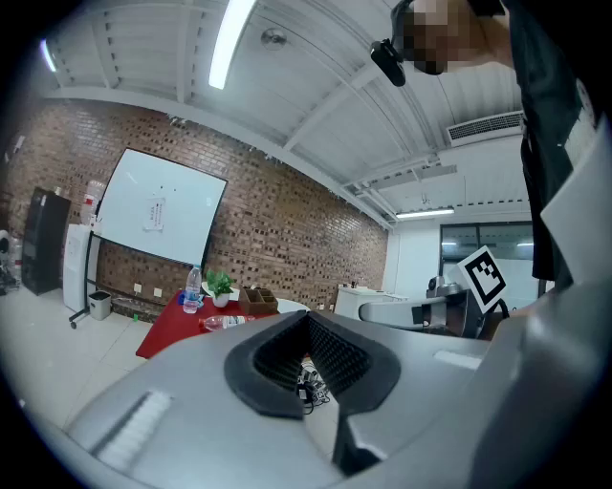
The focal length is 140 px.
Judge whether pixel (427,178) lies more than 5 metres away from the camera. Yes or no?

No.

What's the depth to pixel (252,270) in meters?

1.76 metres.

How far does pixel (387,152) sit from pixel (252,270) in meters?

2.64 metres.

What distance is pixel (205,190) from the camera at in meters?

1.20 metres.

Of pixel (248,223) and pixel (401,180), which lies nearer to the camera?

Pixel (248,223).

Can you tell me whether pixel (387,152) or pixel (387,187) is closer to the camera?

Pixel (387,152).

